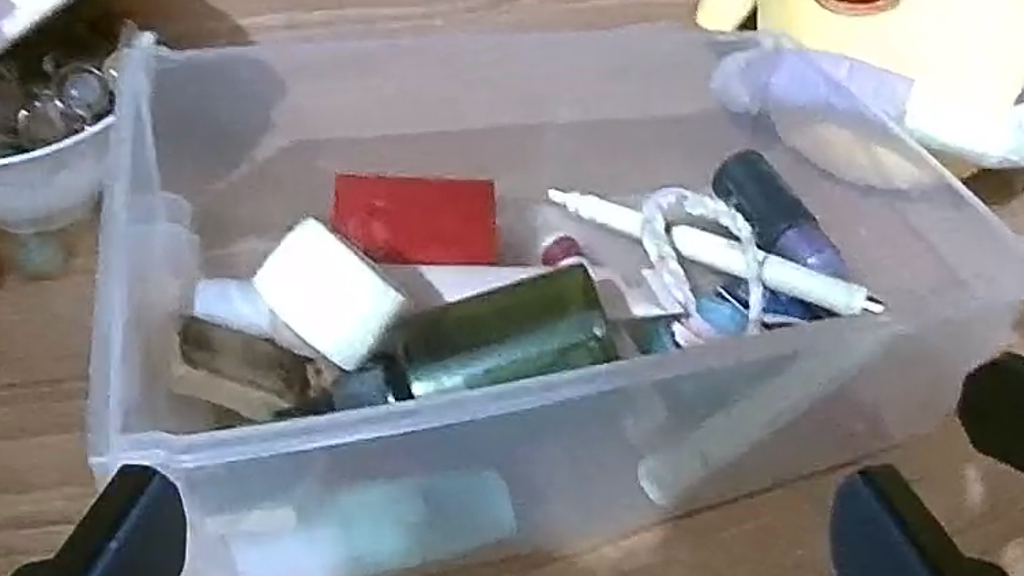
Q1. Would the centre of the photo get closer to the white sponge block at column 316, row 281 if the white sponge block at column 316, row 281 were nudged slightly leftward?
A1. no

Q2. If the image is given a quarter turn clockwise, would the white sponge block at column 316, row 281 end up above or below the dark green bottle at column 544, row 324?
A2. above

